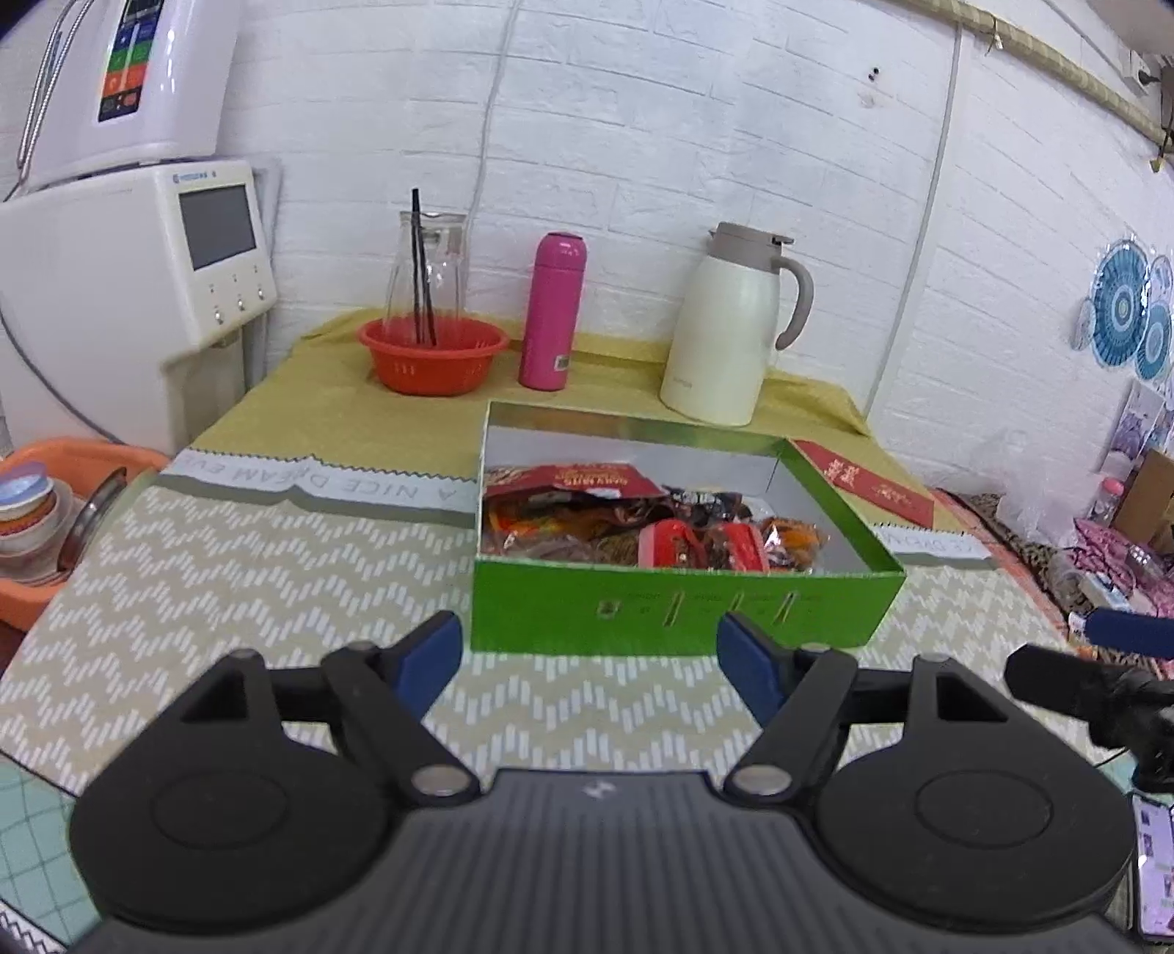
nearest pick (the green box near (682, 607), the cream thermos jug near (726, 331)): The green box
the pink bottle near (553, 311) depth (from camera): 64.8 centimeters
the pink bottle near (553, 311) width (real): 6.2 centimeters
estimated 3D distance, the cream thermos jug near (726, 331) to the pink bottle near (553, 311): 21.6 centimeters
